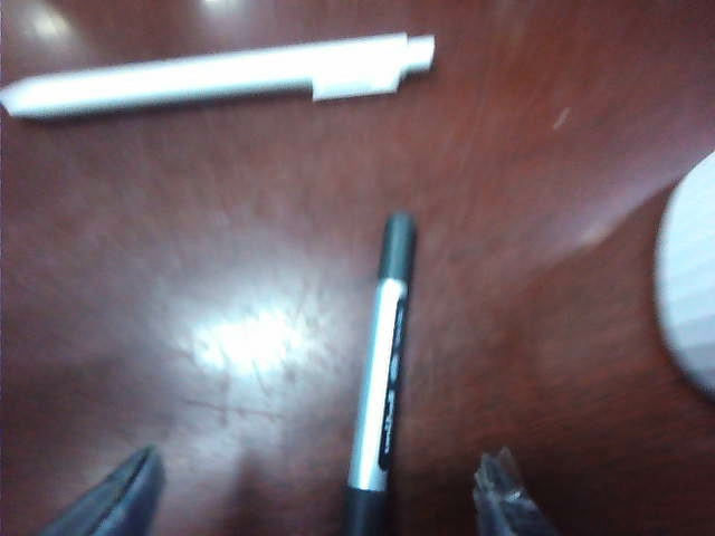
alignment move for the pen holder at pixel column 692, row 292 in metres? No need to be exact. -> Right by 0.09 m, then up by 0.01 m
Would you need to slide right to line up with the dark pen at pixel column 380, row 369? (yes/no) -> Yes
Is the pen holder at pixel column 692, row 292 beyond where the jaws end up after a 0.02 m advance along their pointing direction? (yes/no) -> Yes
Distance the end effector must still advance to draw even with the dark pen at pixel column 380, row 369 in metres? No need to be exact. -> Approximately 0.05 m
